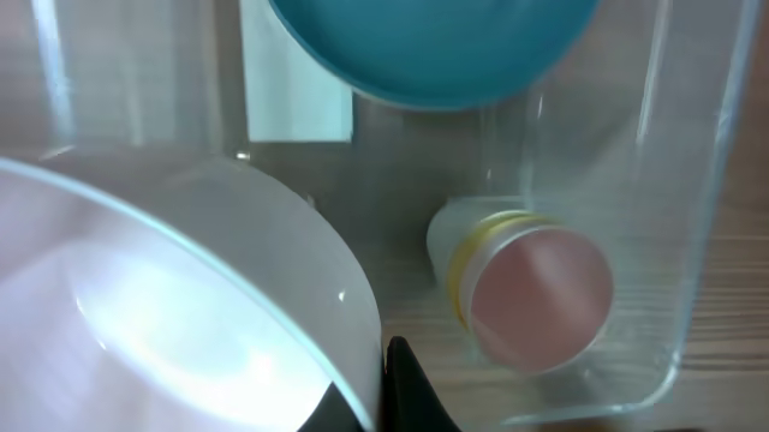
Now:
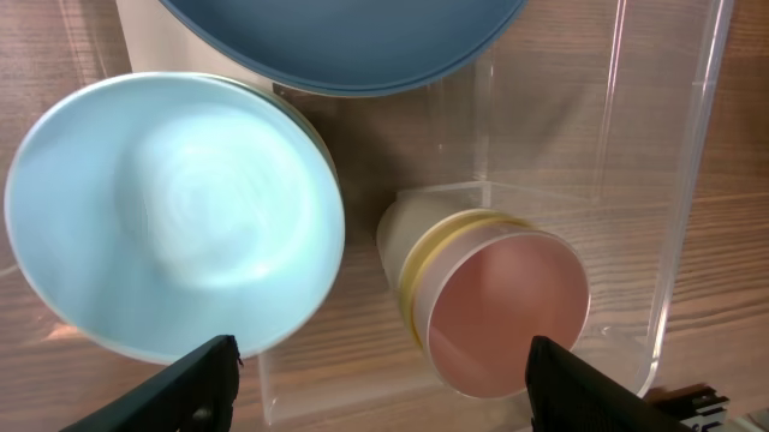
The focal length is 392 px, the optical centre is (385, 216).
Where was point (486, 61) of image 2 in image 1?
[536, 92]
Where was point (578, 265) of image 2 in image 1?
[605, 263]
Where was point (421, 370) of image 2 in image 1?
[456, 368]
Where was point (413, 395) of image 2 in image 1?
[448, 392]
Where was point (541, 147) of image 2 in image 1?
[583, 170]
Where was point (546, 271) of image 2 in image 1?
[575, 265]
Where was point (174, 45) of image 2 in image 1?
[279, 65]
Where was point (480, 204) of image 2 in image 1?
[522, 218]
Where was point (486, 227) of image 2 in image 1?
[524, 222]
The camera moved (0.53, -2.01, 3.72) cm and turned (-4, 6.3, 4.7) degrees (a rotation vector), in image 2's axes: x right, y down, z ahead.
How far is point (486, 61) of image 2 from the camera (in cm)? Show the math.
In image 1: (536, 92)
Lens distortion: small
With the camera's turn undone = (536, 92) rotated by (4, -6.3, -4.7) degrees = (480, 56)
Parallax in x = 480 - 486 = -6 px, too small to triangulate
Depth ≈ 26.2 cm
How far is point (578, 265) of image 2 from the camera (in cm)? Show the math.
In image 1: (605, 263)
Lens distortion: small
With the camera's turn undone = (605, 263) rotated by (4, -6.3, -4.7) degrees = (552, 218)
Parallax in y = 218 - 265 = -47 px
Pixels from centre = 218 - 216 = 2 px
Depth = (focal length · move down - pixels from centre · move ahead) / parallax = (392 · (-2.01) - 2 · 3.72) / (-47) = (-787.92 - 7.44) / (-47) = -795.36 / (-47) = 16.9 cm
